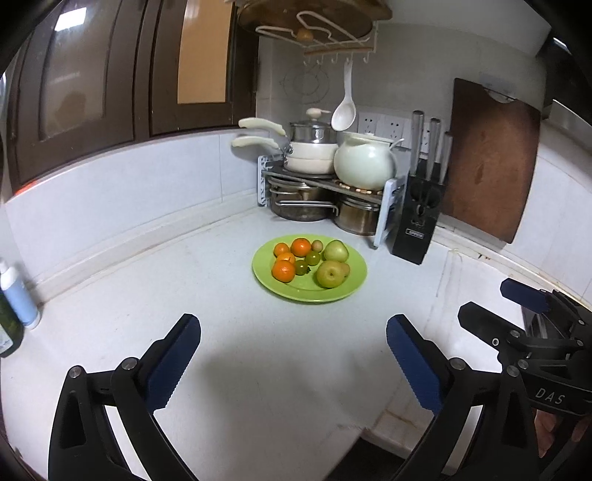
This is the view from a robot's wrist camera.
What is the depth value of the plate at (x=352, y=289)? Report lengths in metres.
Roughly 0.374 m.
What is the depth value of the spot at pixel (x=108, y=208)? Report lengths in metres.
Roughly 0.378 m.
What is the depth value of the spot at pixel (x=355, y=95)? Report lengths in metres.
Roughly 0.567 m.
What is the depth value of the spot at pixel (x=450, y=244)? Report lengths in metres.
Roughly 0.553 m.
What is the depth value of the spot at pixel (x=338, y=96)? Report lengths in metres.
Roughly 0.550 m.
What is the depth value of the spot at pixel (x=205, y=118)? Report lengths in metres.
Roughly 0.533 m.
